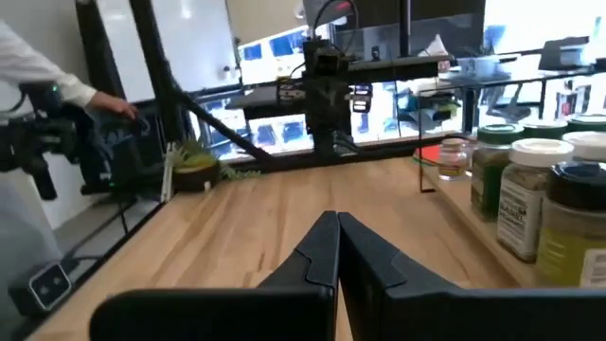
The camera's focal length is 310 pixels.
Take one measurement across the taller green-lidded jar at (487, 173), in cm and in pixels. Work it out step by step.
Actual span ≈ 10.6 cm
Edges: (476, 211), (502, 124)
Span in pixels = √((502 - 476)² + (211 - 124)²) = 91 px
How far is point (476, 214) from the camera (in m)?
0.37
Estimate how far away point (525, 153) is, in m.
0.26
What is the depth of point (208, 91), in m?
2.86
